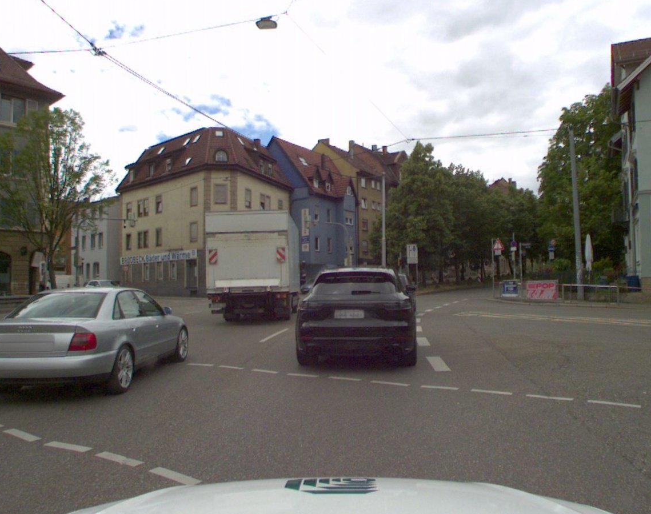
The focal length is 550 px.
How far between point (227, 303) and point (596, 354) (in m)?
10.4

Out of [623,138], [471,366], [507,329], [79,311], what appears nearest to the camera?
[79,311]

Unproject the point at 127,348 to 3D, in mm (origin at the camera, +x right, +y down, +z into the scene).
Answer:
(-2643, 1199, 7322)

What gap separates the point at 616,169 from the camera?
169 feet

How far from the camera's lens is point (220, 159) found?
52019 mm

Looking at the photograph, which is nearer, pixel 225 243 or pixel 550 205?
pixel 225 243

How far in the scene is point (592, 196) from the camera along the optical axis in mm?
48089

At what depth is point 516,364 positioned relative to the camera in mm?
8972

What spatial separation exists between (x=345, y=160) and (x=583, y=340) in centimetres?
5859

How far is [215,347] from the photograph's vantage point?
11.5m

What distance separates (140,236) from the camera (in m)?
56.6

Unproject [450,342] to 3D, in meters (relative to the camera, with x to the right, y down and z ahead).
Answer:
(2.66, 1.81, 11.79)

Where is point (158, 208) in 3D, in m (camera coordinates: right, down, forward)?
(-16.47, -4.65, 54.38)

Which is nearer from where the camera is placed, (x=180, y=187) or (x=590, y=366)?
(x=590, y=366)

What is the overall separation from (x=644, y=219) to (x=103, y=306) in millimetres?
28408

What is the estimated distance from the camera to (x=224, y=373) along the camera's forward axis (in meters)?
8.52

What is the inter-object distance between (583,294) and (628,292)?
213cm

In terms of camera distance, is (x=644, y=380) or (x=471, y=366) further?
(x=471, y=366)

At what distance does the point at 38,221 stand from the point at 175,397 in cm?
3404

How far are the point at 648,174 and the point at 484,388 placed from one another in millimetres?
26038

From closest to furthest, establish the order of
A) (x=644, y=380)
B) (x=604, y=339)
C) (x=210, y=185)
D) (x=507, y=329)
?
1. (x=644, y=380)
2. (x=604, y=339)
3. (x=507, y=329)
4. (x=210, y=185)

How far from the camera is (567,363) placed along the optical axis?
9007mm

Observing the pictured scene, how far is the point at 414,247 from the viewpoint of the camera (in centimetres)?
4588
